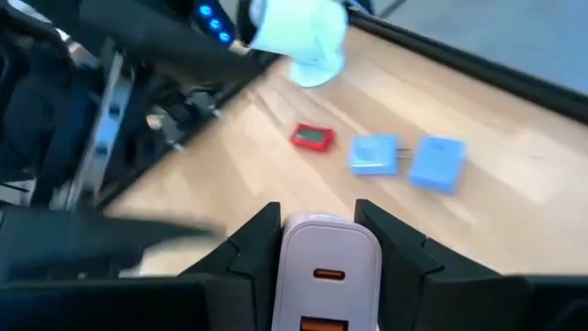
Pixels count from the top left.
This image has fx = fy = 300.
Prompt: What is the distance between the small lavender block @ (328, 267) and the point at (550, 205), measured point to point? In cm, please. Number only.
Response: 32

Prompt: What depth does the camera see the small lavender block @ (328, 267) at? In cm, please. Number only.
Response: 8

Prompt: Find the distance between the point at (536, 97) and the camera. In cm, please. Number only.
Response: 34

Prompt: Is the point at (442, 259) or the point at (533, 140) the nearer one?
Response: point at (442, 259)

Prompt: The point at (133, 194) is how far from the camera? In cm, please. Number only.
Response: 61

